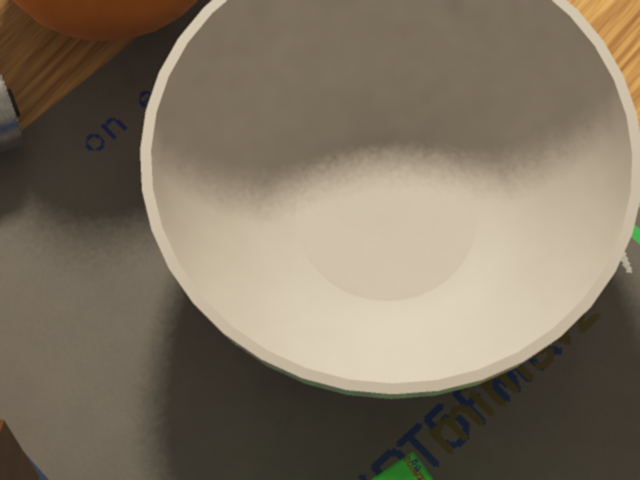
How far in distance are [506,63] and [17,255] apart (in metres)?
0.159

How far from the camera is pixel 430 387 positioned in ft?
1.588

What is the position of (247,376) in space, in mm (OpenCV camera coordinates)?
(-21, 40, 539)

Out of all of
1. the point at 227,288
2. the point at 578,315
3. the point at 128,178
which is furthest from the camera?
the point at 128,178

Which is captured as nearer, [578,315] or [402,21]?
[578,315]

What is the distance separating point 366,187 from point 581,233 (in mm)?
69

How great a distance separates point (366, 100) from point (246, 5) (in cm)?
5.3

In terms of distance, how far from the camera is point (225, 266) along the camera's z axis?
1.747 ft

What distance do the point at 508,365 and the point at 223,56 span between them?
0.130m

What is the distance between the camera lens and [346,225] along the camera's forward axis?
55.2 cm

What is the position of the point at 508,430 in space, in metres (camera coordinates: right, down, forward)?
(0.055, 0.056, 0.533)

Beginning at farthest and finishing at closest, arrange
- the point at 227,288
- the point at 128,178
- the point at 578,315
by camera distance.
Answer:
the point at 128,178, the point at 227,288, the point at 578,315

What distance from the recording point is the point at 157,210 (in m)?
0.503

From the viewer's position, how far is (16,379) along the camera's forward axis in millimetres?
539

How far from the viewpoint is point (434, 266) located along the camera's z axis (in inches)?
21.54

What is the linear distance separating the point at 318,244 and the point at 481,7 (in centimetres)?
8.6

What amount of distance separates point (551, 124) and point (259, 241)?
94 mm

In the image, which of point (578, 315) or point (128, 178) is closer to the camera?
point (578, 315)

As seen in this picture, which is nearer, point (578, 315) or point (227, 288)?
point (578, 315)

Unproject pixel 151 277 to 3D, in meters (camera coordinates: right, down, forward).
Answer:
(-0.051, 0.011, 0.551)

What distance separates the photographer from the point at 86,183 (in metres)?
0.562

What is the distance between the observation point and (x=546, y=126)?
0.547 meters

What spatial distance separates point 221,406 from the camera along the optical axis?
0.536 metres
